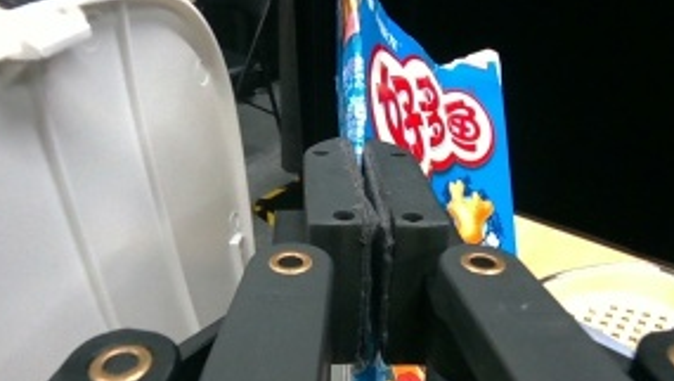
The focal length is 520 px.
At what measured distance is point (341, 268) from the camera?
0.286 feet

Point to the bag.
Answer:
(433, 138)

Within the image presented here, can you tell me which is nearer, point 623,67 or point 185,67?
point 185,67

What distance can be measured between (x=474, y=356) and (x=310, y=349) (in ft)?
0.07

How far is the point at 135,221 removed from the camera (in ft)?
0.46

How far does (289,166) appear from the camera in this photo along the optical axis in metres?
1.75

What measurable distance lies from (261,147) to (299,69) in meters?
0.76

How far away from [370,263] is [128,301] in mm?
84

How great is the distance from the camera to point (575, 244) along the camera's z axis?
64.4 centimetres

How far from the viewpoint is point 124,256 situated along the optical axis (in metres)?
0.14

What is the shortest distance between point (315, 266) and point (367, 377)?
0.03m

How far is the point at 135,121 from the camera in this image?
13.1 cm

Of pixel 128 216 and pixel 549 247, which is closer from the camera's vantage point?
pixel 128 216

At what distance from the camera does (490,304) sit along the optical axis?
0.224 feet

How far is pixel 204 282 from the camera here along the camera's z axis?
0.18 m

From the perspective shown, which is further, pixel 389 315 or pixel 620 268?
pixel 620 268

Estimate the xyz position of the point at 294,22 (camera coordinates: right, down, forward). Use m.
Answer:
(-0.127, -0.495, 1.515)

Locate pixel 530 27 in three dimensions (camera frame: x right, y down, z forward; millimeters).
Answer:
(363, -307, 978)
